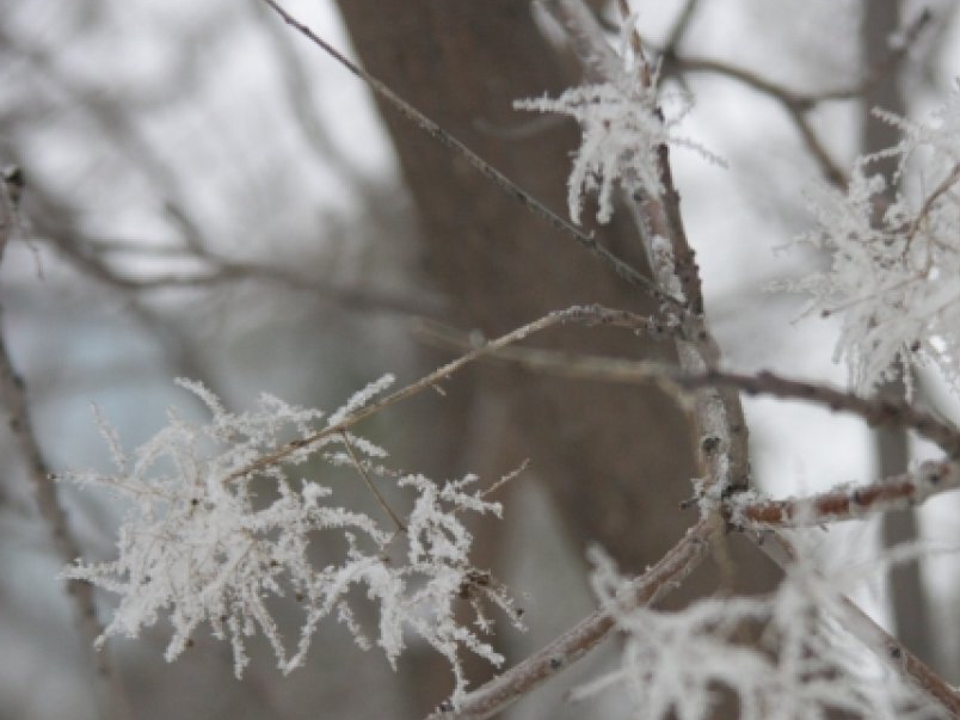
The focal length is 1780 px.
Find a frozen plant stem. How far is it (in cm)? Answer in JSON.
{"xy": [420, 386], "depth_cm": 36.0}
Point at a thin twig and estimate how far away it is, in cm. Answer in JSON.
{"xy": [730, 380], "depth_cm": 31.3}
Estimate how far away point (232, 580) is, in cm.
38.1
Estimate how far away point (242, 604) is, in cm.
38.2
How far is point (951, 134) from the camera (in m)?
0.404
